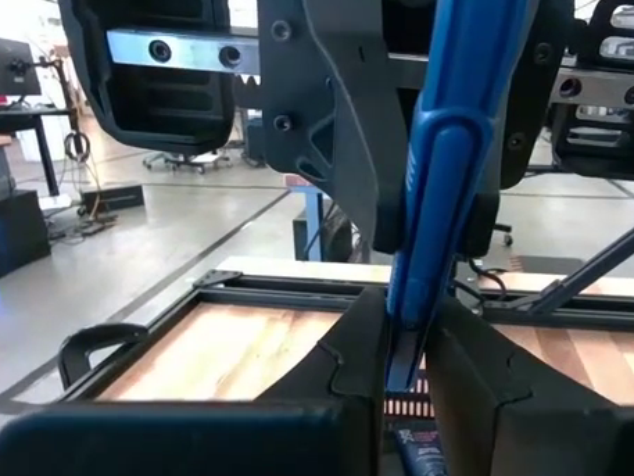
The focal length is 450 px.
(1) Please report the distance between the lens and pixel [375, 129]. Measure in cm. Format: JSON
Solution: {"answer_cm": 7.8}
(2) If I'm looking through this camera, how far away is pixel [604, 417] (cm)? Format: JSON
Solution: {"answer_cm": 3.7}
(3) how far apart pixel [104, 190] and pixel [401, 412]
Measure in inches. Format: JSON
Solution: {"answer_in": 165.5}
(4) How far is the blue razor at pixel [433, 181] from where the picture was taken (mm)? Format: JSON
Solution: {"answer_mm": 65}
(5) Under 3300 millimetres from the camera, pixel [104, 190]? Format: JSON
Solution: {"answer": false}
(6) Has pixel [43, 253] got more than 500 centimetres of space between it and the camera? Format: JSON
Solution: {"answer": false}
